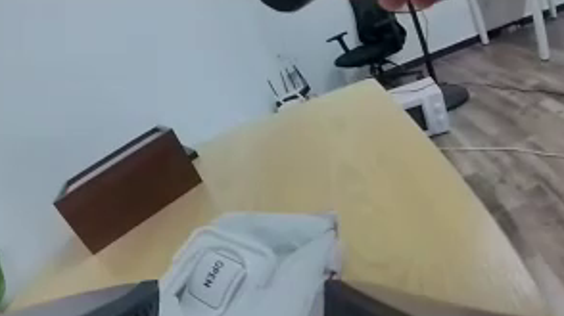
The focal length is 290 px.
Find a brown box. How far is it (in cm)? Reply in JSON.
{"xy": [137, 180], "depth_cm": 40.7}
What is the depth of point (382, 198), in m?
0.238
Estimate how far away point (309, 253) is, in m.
0.175
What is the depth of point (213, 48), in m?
1.580
